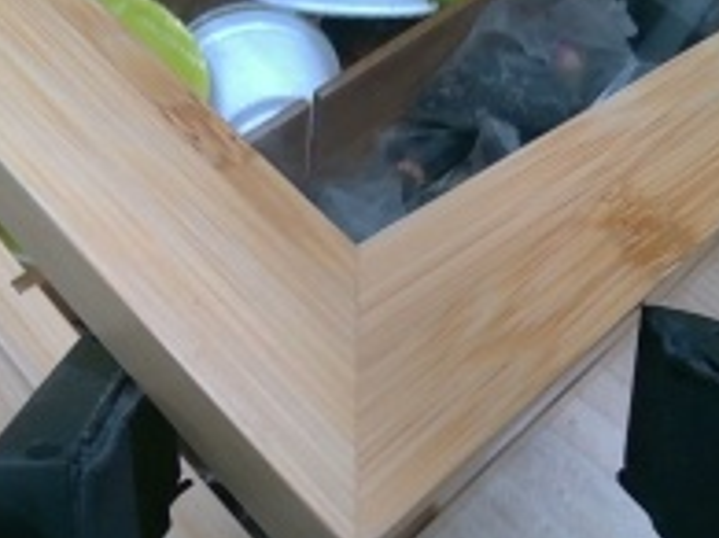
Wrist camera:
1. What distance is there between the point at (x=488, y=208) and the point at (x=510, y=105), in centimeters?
The distance is about 10.0 cm.
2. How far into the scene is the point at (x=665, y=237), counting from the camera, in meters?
0.101 m.
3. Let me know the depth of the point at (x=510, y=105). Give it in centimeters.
19.1 cm or so.
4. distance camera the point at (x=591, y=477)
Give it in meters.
It's about 0.213 m away.
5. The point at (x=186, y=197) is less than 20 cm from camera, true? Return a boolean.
True
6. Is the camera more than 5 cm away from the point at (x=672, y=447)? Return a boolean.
True
